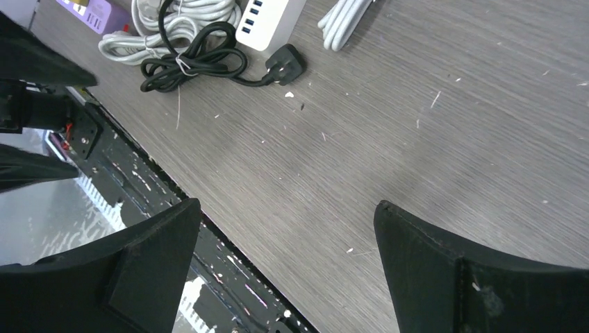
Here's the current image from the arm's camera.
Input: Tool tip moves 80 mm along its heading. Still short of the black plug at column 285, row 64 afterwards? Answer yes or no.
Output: Yes
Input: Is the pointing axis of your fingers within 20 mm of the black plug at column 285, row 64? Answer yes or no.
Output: No
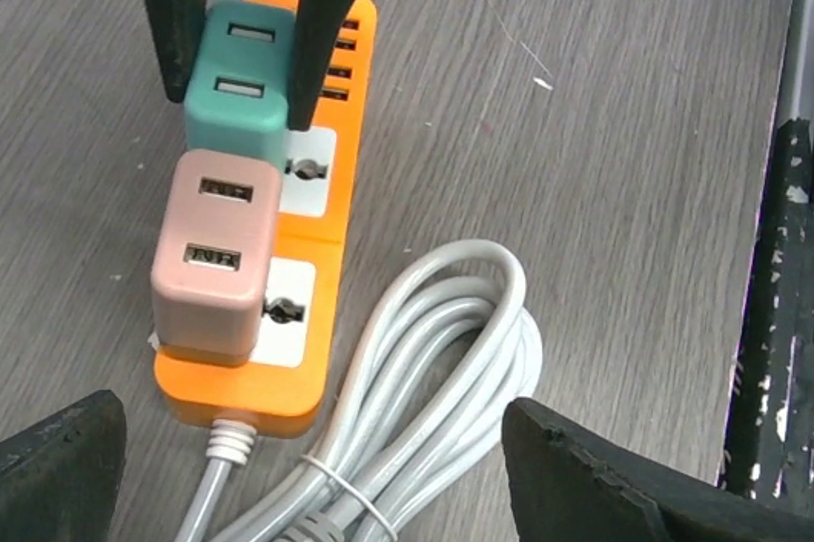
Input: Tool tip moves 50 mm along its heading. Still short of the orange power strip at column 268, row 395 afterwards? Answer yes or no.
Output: No
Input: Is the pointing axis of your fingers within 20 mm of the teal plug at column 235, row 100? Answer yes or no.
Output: No
